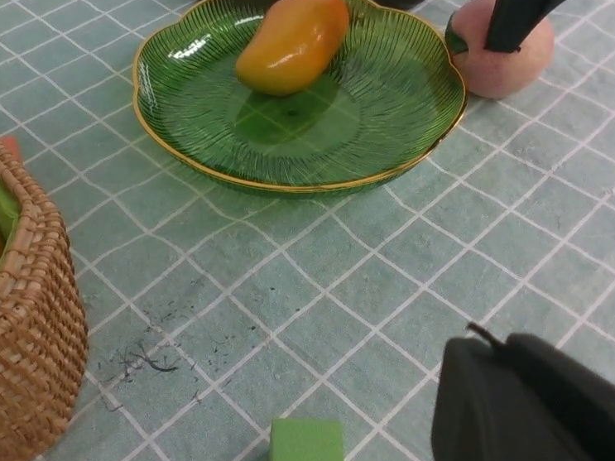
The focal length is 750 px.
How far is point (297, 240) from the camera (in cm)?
46.5
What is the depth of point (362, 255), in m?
0.457
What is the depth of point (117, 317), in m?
0.428
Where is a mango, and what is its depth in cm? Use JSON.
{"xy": [294, 45], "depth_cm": 53.8}
